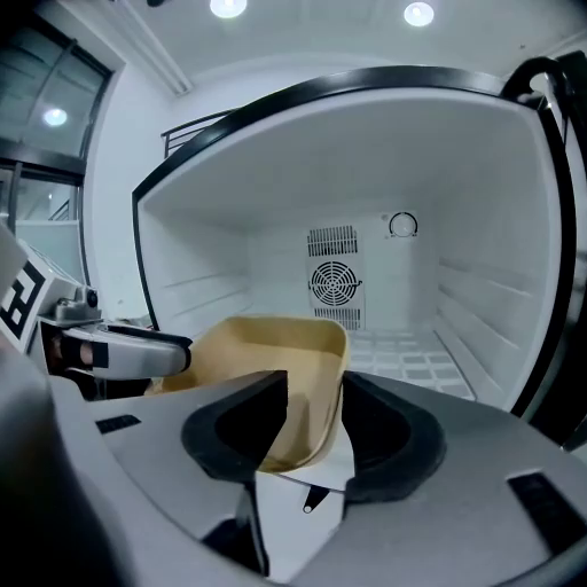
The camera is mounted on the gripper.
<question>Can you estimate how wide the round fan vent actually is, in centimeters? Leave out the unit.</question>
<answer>8.4</answer>
